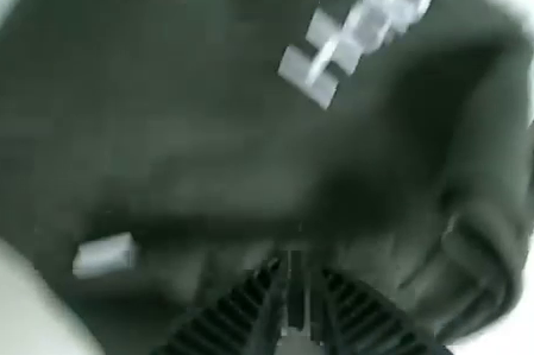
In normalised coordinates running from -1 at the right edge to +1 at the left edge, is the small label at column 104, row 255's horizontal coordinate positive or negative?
positive
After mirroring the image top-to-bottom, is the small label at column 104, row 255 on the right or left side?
left
